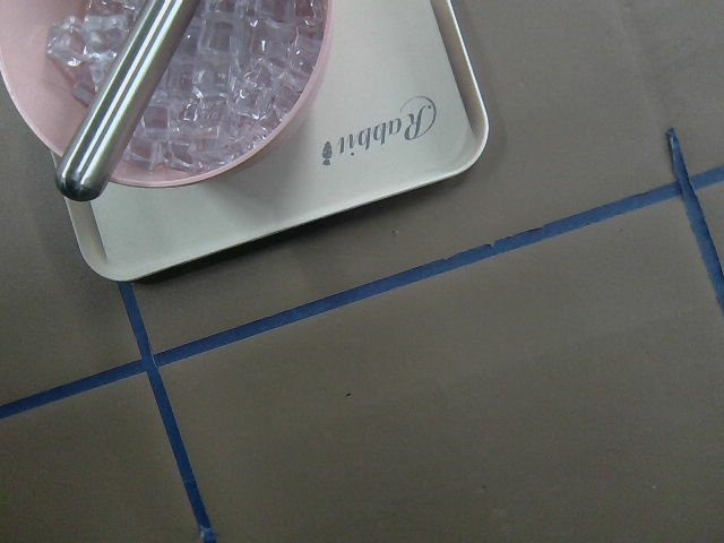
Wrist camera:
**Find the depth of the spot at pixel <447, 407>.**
approximately 14.8 in

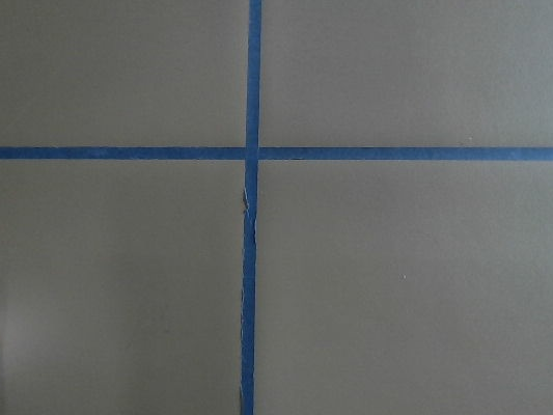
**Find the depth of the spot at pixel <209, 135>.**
approximately 14.8 in

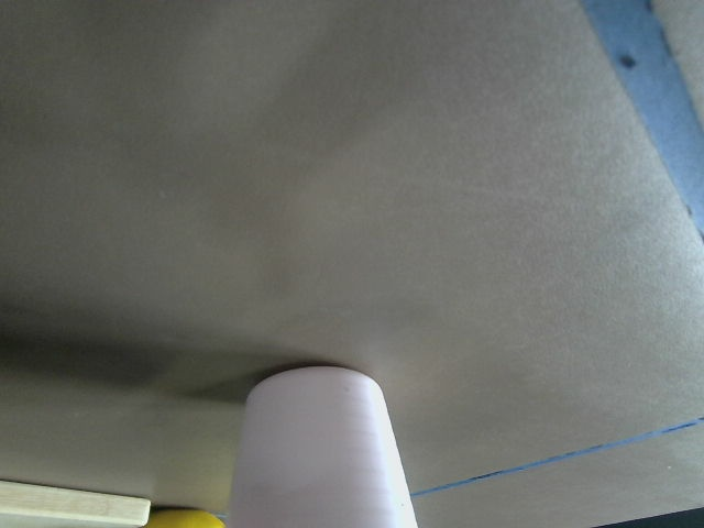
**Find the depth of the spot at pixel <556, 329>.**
approximately 7.6 in

